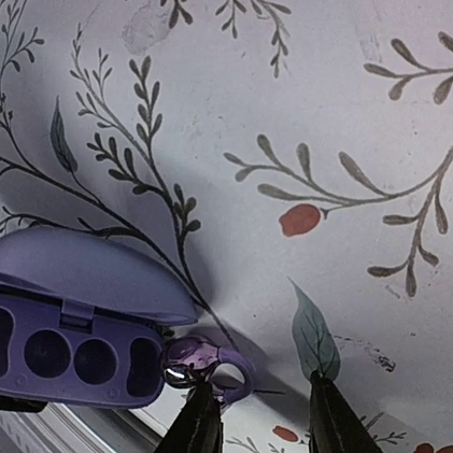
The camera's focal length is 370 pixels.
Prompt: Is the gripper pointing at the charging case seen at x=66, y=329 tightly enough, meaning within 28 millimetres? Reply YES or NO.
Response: NO.

